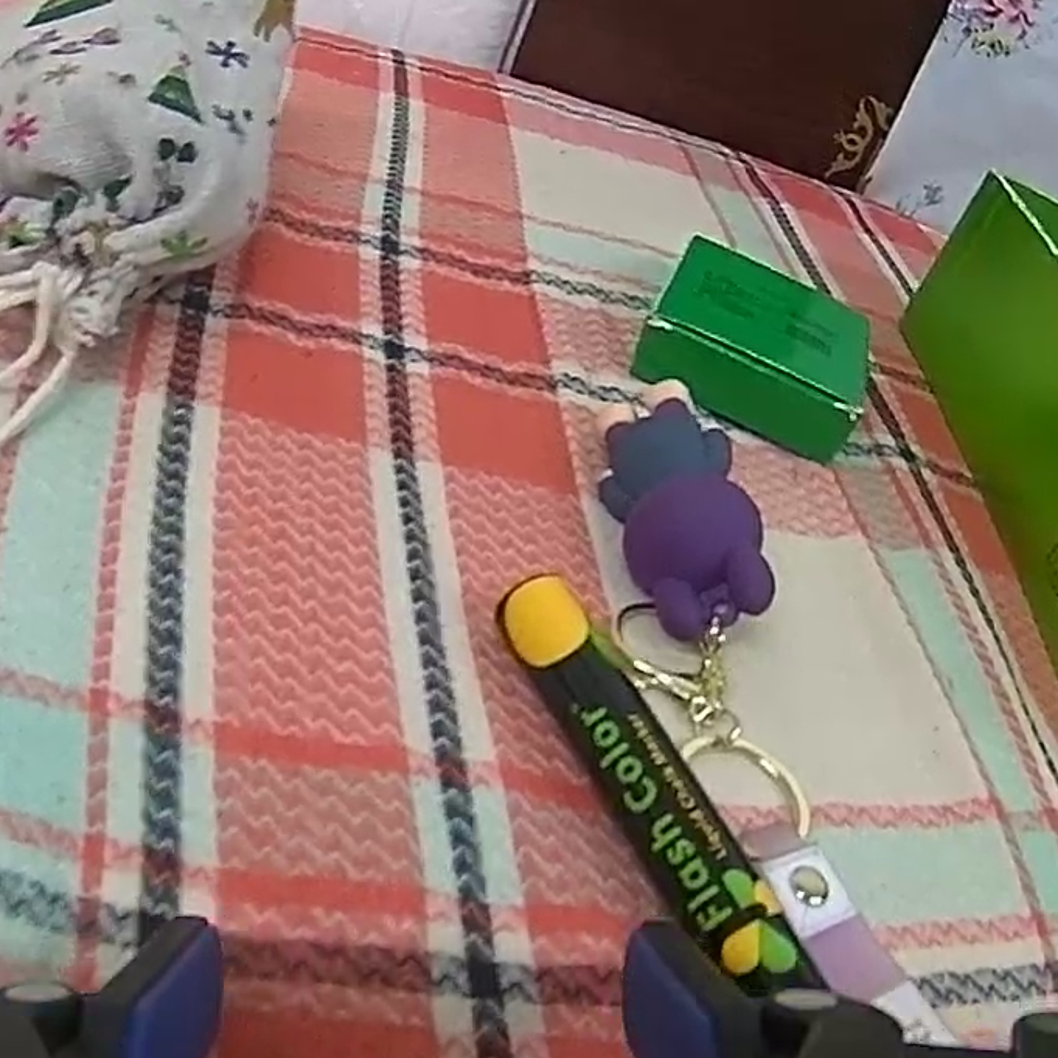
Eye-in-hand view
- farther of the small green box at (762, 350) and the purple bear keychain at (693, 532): The small green box.
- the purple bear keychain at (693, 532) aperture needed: 2.7 centimeters.
